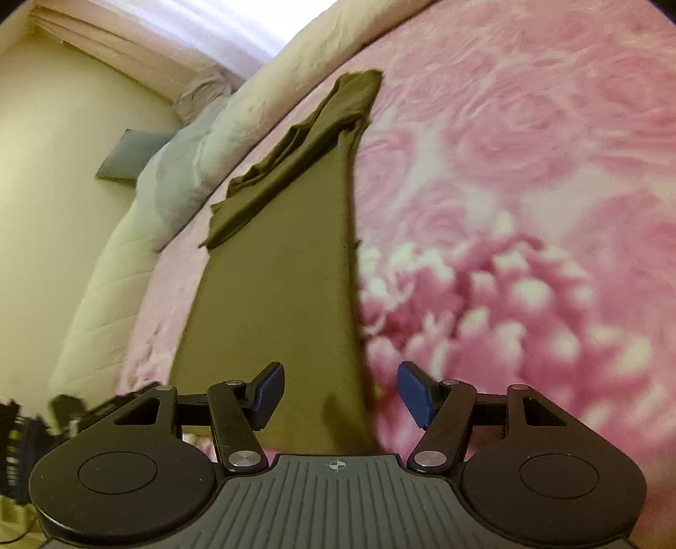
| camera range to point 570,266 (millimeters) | 112 |
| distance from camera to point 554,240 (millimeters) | 123 |
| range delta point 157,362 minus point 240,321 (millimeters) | 253 |
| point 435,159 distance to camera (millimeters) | 211 |
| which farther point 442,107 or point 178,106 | point 178,106 |
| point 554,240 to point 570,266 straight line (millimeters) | 16 |
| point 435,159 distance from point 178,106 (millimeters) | 2175 |
